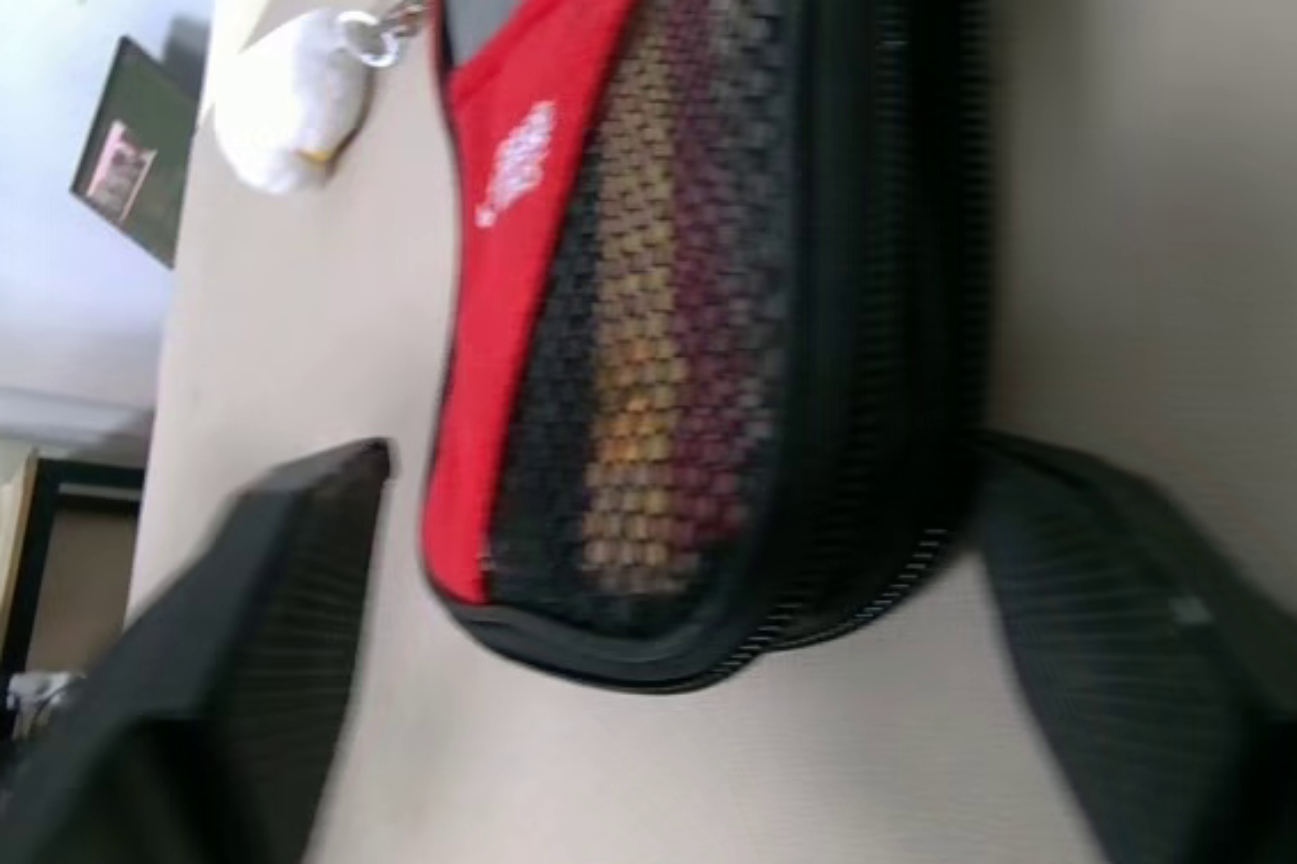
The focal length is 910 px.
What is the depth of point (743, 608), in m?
0.099
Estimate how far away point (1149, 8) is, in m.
0.104
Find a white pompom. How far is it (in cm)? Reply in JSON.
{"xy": [294, 92], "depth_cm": 32.2}
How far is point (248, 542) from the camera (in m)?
0.073
